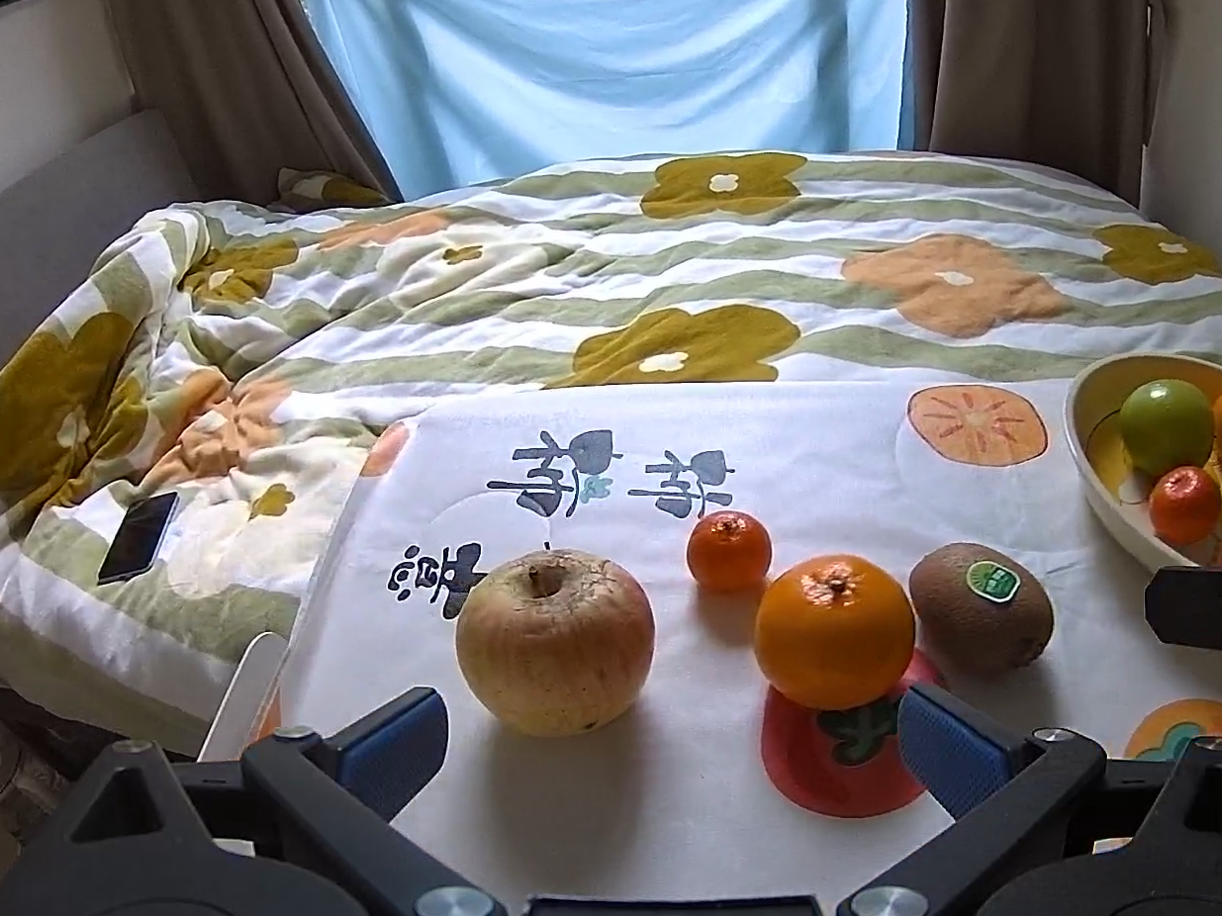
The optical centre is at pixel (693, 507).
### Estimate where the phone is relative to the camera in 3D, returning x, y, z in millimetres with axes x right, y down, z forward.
[-615, 11, 687]

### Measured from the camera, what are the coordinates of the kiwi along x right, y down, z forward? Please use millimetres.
[118, 30, 265]

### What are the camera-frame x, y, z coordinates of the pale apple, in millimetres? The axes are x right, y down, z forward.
[-39, 40, 243]

